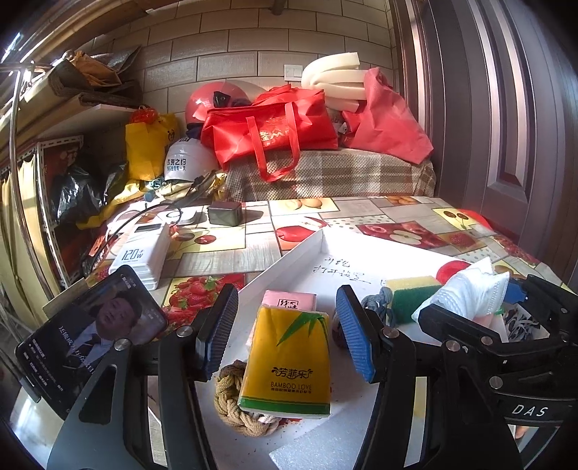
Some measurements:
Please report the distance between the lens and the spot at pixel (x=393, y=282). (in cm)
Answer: 19.6
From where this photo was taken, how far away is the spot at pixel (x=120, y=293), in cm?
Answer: 15.5
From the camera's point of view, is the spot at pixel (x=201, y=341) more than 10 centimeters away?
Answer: No
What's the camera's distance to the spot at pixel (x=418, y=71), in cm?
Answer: 60.1
